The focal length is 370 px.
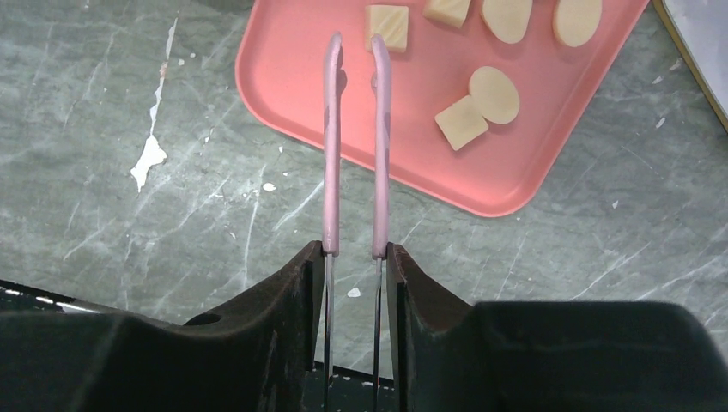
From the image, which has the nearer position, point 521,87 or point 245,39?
point 245,39

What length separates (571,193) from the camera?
0.286 meters

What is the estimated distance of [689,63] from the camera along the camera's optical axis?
0.844 feet

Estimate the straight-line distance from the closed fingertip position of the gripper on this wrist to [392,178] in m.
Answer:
0.114

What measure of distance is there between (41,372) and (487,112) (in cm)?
24.6

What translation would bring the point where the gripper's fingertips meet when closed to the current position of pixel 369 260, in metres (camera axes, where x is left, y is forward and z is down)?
(-0.005, 0.140, 0.025)

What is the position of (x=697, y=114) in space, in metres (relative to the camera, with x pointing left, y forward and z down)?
(-0.243, 0.274, -0.067)

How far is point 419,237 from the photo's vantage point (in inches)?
11.30

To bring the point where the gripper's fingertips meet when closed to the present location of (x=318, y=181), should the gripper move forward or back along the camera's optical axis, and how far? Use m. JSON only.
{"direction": "forward", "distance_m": 0.118}

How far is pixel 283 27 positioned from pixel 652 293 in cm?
36.6

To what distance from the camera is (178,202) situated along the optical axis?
0.263 metres

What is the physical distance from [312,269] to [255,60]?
17.2cm

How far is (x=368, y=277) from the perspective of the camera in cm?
29.4

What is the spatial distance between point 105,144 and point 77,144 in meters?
0.018

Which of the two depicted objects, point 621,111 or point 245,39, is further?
point 621,111

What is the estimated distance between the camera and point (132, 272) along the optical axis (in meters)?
0.277

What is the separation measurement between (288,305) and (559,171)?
25.6 centimetres

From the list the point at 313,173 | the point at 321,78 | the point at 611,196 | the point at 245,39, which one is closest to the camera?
the point at 245,39

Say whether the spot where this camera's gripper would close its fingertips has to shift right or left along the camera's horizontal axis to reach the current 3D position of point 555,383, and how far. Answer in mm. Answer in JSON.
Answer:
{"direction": "right", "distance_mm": 21}

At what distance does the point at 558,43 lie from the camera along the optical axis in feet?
0.802

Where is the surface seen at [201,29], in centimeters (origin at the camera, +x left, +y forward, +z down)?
(10.5, 23.0, -10.9)

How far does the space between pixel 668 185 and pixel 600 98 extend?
0.097 m

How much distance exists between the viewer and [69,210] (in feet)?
0.848

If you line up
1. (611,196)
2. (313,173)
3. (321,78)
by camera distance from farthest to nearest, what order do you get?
(611,196) > (313,173) > (321,78)

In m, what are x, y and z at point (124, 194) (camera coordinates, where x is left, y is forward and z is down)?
(0.172, 0.258, -0.007)

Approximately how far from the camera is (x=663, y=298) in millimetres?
326
